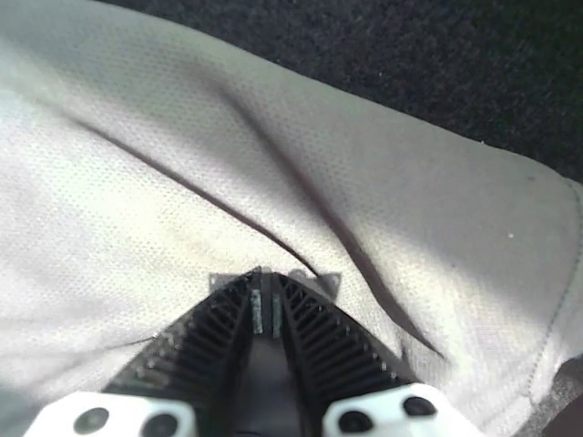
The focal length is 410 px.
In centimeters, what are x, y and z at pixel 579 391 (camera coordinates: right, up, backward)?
(11.1, -6.8, -15.6)

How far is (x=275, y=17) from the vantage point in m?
0.118

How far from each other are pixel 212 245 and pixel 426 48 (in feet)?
0.282

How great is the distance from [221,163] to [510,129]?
3.54 inches

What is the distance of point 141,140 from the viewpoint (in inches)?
4.43

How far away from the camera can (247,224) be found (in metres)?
0.123

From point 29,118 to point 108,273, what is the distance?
0.158 feet

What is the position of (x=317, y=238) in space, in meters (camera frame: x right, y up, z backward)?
(0.009, -0.008, -0.124)

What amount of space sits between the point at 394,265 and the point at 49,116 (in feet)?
0.340

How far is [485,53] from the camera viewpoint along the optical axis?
12.3 cm

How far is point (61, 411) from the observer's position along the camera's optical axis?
7.4 cm

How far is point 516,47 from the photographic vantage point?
12.3 cm

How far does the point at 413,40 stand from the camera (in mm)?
121

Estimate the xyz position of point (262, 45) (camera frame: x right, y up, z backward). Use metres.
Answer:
(-0.007, 0.048, -0.120)

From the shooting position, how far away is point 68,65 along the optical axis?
0.107 m

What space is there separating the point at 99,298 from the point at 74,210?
0.028 meters

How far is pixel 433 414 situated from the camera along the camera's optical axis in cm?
7.6

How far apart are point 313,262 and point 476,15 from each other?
0.086 meters
